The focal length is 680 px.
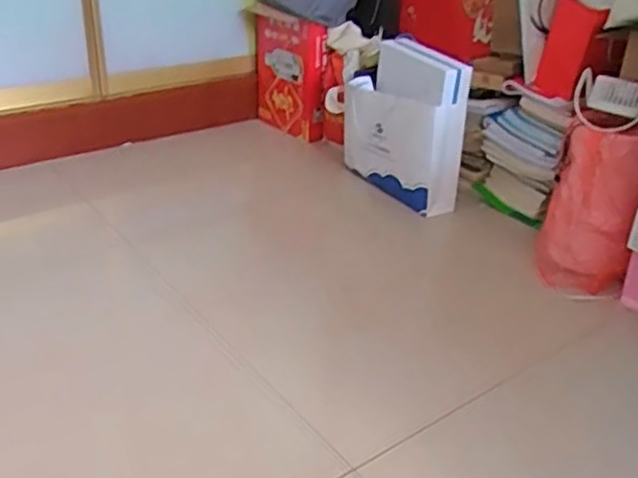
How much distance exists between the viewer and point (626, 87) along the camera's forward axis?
126.6 cm

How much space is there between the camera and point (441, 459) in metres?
0.974

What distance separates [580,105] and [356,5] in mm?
702

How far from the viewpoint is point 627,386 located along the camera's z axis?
1.187m

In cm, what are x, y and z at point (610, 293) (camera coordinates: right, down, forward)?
(54.5, 10.1, 128.8)

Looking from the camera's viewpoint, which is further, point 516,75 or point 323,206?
point 323,206

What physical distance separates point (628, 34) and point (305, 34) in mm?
776

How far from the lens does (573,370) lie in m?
1.191

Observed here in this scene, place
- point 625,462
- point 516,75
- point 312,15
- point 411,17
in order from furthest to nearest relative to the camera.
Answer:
point 411,17, point 312,15, point 516,75, point 625,462

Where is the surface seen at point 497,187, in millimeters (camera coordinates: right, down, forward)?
(438, -126, 1676)

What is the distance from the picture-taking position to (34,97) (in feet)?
4.734

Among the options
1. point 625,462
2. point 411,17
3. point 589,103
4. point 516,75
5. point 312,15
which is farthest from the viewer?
point 411,17

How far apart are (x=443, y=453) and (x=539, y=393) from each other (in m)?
0.248

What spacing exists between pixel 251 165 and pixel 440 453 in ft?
3.406

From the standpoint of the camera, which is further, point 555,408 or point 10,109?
point 10,109

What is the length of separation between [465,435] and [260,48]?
49.09 inches

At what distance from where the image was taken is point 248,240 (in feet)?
6.035

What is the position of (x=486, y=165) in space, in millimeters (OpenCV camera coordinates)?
(403, -177, 1647)

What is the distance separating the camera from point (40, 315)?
1.417 m

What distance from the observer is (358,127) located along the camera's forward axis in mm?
1633

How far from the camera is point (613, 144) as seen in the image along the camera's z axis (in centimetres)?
122.9

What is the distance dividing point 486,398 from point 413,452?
177 mm

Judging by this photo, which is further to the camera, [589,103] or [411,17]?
[411,17]
